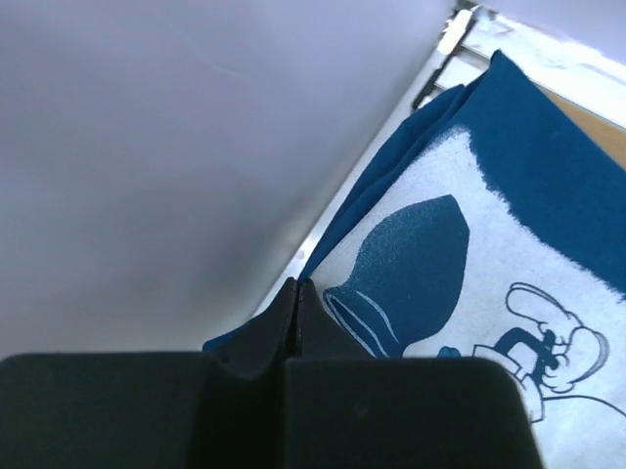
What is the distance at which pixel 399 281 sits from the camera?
0.585 feet

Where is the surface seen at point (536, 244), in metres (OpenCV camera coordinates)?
(0.109, 0.003, 0.188)

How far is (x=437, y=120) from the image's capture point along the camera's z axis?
0.19 m

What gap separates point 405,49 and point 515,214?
0.10m

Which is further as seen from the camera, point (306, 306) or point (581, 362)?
point (581, 362)

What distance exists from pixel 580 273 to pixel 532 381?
0.189ft

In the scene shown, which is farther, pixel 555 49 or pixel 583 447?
pixel 555 49

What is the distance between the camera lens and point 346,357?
7.6 centimetres

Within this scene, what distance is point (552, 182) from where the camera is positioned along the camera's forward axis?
18.9cm

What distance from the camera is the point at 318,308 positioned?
11.0 centimetres

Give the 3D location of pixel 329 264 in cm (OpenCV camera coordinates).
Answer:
(0.6, 1.1, 16.9)

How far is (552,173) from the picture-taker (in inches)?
7.44

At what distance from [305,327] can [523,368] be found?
0.471ft

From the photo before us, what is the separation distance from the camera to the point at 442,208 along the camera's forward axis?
0.615 feet

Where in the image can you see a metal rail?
[442,58]

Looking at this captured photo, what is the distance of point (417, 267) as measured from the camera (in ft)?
0.59

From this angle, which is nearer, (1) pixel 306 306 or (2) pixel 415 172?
(1) pixel 306 306

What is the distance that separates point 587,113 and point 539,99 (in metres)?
0.03
